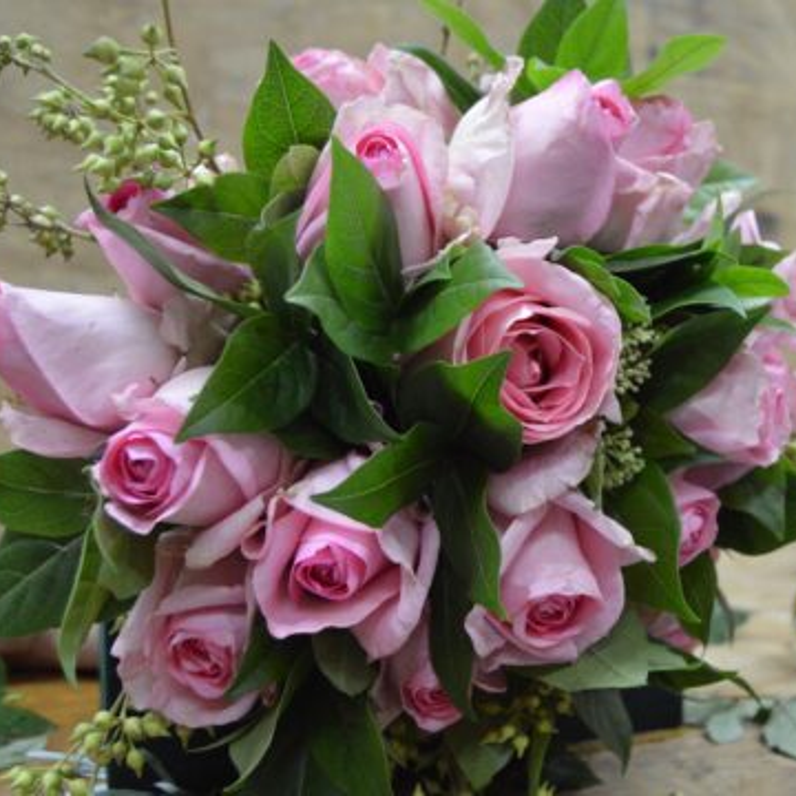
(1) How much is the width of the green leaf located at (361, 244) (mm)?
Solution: Somewhere near 23 mm.
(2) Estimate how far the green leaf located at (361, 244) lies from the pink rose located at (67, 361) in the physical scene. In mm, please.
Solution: It's about 100 mm.
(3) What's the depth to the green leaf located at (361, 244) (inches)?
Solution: It's roughly 19.1 in from the lens.
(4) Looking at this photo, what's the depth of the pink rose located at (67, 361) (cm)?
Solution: About 49.1 cm from the camera.
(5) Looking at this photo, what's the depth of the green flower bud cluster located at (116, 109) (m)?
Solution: 0.511 m or so.
